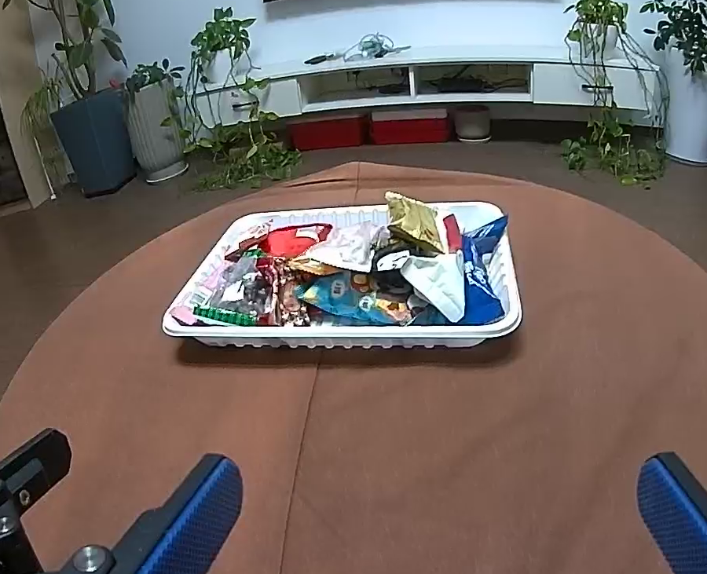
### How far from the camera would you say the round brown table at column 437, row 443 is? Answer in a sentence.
The depth is 0.283 m.

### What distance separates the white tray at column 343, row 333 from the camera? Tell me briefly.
Roughly 0.342 m from the viewpoint.

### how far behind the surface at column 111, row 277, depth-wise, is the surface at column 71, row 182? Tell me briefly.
By about 2.186 m.

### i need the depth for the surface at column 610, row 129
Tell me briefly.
1.716 m, roughly.

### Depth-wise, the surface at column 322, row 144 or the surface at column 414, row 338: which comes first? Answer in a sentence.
The surface at column 414, row 338 is closer.

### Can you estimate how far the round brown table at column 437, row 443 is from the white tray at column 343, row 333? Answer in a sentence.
I'd say 0.104 m.

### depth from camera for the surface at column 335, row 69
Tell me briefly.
Roughly 1.994 m from the viewpoint.

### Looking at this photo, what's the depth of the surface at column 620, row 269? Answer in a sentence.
It's 0.403 m away.

